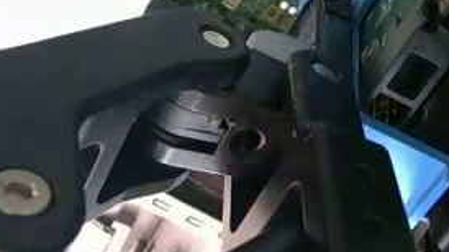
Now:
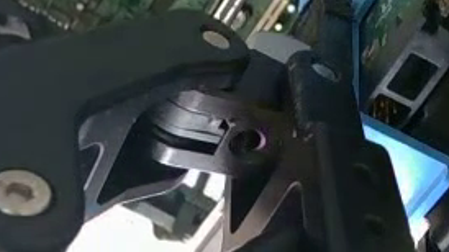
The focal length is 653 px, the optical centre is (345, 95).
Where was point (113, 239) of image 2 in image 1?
out of view
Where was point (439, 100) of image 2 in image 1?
moved
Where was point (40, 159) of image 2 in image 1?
on the gripper
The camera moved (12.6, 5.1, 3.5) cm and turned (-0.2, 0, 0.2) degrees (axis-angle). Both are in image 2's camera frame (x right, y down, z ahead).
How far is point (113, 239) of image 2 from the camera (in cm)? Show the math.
Same point in image 1: out of view, so can't triangulate
Depth ~ 63.6 cm
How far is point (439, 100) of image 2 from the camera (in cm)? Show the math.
Same point in image 1: it moved, so can't triangulate
Depth ~ 12.6 cm
